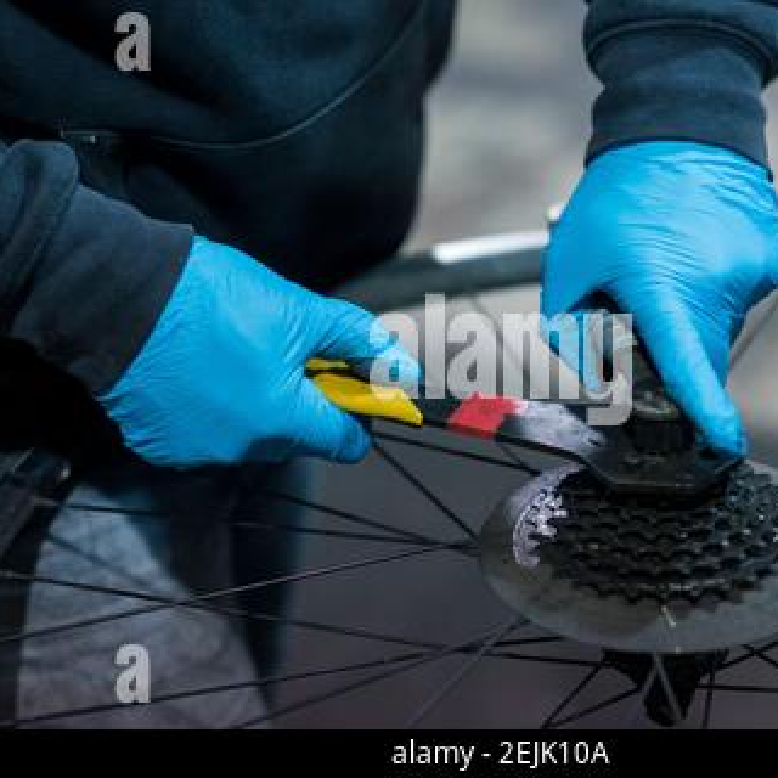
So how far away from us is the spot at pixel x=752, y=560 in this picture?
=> ~86.0 cm
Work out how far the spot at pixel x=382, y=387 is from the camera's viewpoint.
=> ~91.0 cm
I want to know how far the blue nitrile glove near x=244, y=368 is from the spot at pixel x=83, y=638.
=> ~19.2 cm
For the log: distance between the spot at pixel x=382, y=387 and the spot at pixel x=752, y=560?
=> ~16.9 cm
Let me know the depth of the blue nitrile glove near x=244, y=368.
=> ~91.3 cm
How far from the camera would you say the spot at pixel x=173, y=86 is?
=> ~94.9 cm
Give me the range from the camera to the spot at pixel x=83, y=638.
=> ~102.9 cm
